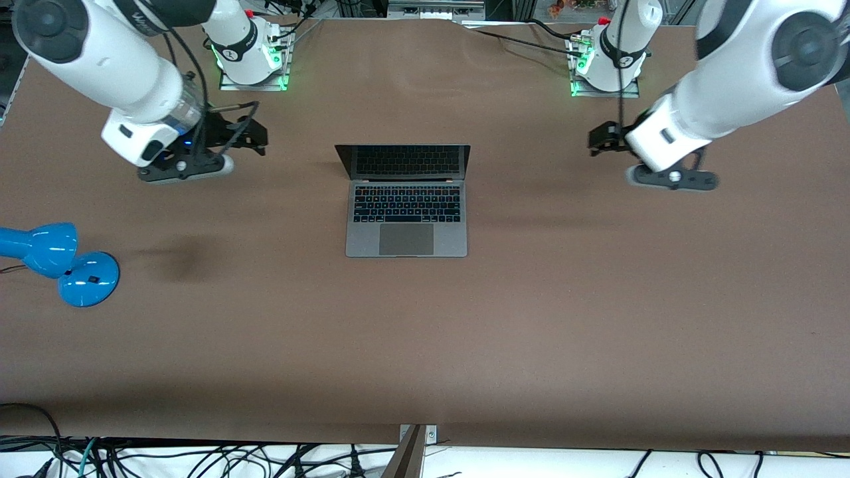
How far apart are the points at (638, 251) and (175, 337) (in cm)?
115.1
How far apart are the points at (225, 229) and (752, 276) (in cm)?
133.5
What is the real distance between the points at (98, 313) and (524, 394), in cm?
103.1
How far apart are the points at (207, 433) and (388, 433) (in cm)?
40.0
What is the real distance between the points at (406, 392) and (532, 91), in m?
0.89
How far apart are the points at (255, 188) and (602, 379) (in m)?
0.99
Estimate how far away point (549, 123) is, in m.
1.22
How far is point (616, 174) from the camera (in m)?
1.17
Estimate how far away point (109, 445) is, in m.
0.96
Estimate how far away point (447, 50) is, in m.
1.27
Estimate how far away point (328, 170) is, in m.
1.17
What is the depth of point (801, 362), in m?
1.01
